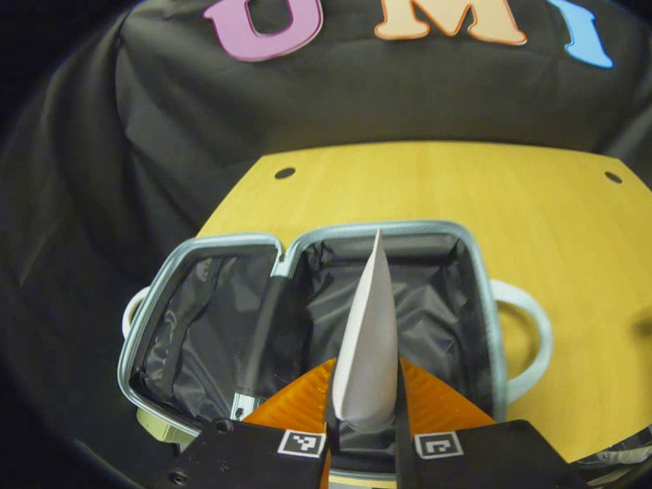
What's the z-distance of the spot at (518, 342) from the camera?

231 mm

For this image, determine the depth of the spot at (462, 103).

480 mm

How far does the spot at (462, 103) sit from the spot at (217, 361)?

726 mm

Please compare the spot at (536, 398) and the spot at (414, 194) and say which is nearer to the camera.

the spot at (536, 398)

Which is nearer to us in this shot, the spot at (356, 264) or the spot at (217, 361)?

the spot at (217, 361)

What's the as-the-crow-flies distance from the spot at (518, 342) to the spot at (356, 264)?

240 mm

Depth reading at the spot at (584, 250)?

278 mm

How far are the spot at (584, 250) and the spot at (536, 398) from each other?

291 mm

